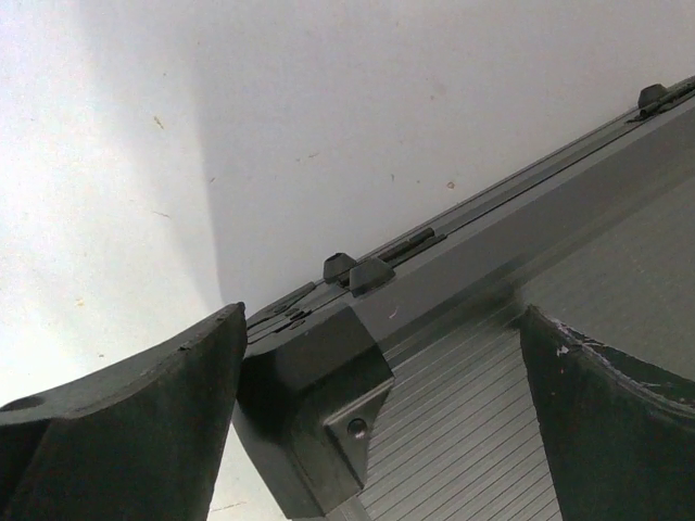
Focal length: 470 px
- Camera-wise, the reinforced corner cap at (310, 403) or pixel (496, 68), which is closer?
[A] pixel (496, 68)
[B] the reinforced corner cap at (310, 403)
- [B] the reinforced corner cap at (310, 403)
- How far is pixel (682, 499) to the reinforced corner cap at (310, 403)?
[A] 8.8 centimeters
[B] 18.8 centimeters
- [A] 8.8 centimeters
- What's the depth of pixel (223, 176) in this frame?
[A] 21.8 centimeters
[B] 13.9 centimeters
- [A] 21.8 centimeters
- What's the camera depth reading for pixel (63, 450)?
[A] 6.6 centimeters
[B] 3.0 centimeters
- [A] 6.6 centimeters
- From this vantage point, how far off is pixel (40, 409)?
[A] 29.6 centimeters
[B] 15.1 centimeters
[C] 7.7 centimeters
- [C] 7.7 centimeters
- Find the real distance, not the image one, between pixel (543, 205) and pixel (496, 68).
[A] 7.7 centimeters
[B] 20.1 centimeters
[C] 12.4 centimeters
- [C] 12.4 centimeters
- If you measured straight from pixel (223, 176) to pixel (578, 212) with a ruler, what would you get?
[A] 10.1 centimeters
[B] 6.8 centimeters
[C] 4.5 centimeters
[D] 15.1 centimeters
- [D] 15.1 centimeters
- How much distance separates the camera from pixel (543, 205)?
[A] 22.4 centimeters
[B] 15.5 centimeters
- [B] 15.5 centimeters
